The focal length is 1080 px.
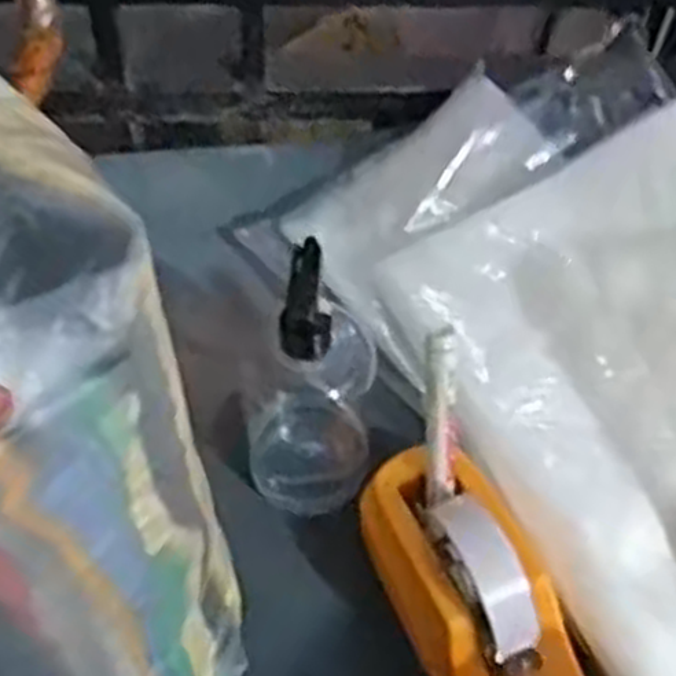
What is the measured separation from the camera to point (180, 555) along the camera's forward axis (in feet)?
1.490

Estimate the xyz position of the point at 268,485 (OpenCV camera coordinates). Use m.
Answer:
(-0.041, 0.088, 0.643)

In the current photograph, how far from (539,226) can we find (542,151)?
5.2 cm

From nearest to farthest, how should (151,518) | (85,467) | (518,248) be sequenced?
(85,467)
(151,518)
(518,248)

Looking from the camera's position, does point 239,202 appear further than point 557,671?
Yes

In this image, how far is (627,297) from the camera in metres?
0.674

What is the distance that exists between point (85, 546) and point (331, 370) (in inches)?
8.52

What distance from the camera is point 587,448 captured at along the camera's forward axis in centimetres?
62.9

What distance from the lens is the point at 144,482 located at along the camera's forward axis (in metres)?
0.379

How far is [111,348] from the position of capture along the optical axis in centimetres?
29.1

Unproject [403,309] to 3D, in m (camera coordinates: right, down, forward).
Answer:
(0.041, -0.018, 0.684)

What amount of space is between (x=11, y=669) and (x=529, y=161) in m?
0.476

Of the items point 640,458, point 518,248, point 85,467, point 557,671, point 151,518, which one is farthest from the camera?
point 518,248

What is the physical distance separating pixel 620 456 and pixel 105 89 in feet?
1.420

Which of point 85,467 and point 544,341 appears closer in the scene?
point 85,467

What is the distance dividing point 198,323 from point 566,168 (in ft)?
0.860

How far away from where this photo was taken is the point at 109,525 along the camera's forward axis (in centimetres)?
36.9

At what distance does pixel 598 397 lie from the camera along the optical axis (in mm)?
645

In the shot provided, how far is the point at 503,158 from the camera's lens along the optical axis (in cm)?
71.7

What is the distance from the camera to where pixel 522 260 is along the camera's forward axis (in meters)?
0.695

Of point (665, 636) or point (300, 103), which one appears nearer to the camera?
point (665, 636)

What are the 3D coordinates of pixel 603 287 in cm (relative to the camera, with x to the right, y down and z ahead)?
(16.7, -3.1, 68.0)

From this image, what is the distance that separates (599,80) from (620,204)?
8.7 cm
